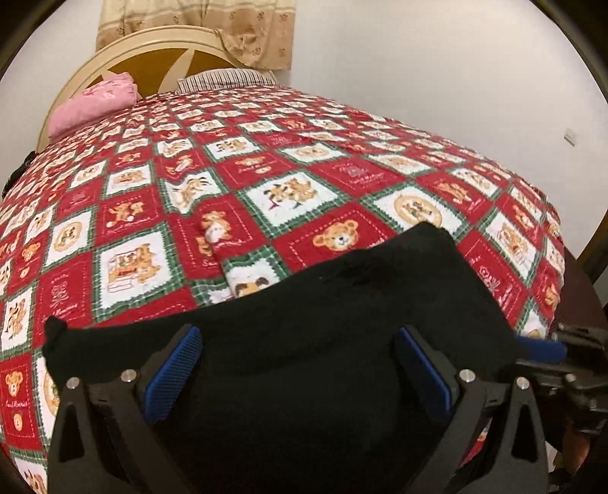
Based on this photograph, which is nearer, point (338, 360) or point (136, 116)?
point (338, 360)

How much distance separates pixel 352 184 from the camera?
23.7 centimetres

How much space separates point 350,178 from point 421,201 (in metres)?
0.08

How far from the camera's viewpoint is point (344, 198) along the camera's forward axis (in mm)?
218

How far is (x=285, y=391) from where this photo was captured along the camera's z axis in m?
0.11

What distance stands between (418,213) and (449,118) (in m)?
1.47

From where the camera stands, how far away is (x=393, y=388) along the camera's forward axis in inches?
3.95

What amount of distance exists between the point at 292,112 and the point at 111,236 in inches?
23.18

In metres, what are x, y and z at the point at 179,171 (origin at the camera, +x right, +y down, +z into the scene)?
(-0.169, -0.128, 0.289)

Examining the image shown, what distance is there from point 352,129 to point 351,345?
21.35 inches

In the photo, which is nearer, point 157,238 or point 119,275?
point 119,275

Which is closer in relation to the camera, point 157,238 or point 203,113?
point 157,238

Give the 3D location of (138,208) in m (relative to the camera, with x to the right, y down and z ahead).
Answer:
(-0.191, -0.062, 0.228)

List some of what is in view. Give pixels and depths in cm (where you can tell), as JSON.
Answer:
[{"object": "pink pillow", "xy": [95, 103]}, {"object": "striped pillow", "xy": [224, 78], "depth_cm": 103.6}, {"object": "cream headboard", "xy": [160, 49]}, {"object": "black pants", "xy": [342, 312]}]

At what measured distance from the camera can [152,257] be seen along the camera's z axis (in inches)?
7.24

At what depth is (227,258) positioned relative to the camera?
177 millimetres

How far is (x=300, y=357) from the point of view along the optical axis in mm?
119

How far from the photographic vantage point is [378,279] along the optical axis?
13.3 centimetres
